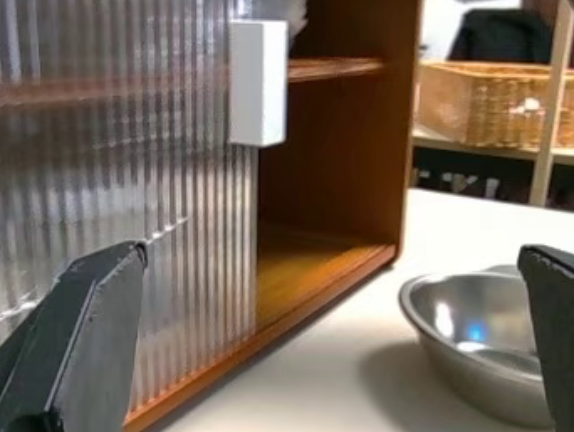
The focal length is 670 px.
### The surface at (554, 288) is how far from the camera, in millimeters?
97mm

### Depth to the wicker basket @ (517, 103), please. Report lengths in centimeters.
115.5cm

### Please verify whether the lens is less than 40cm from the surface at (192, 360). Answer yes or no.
yes

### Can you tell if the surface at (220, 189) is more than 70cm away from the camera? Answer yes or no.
no

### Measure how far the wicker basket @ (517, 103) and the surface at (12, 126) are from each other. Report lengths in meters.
1.061m

